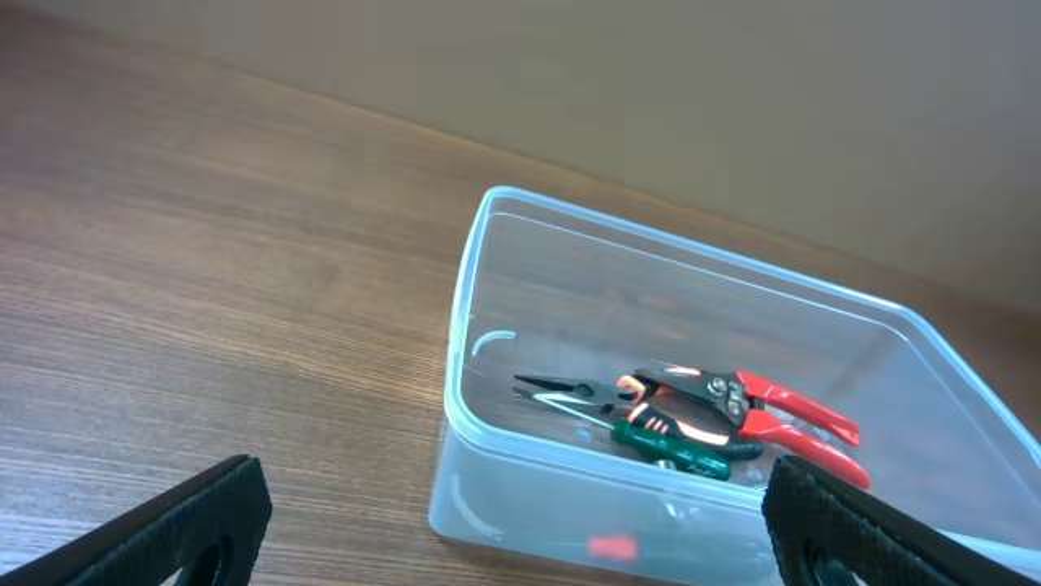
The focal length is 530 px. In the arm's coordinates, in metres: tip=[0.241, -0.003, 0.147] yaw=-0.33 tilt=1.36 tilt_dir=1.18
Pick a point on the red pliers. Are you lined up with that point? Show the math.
Red pliers: at (736, 393)
Spot straight below the gripper: below the picture
Gap right in the picture ≈ 0.196 m
Gap up in the picture ≈ 0.187 m
Picture right, in the arm's axes = (cos(yaw), sin(yaw)) = (cos(-0.33), sin(-0.33)) = (0.946, -0.324)
Picture up, in the arm's axes = (-sin(yaw), cos(yaw)) = (0.324, 0.946)
Move = gap right * picture right + gap up * picture up = 0.196 * (0.946, -0.324) + 0.187 * (0.324, 0.946) = (0.246, 0.113) m
New position = tip + move = (0.241, -0.003) + (0.246, 0.113) = (0.487, 0.110) m
Distance to move = sqrt(0.246^2 + 0.113^2) = 0.271 m
Lined up (within 0.02 m)? 0.271 >= 0.02, so no
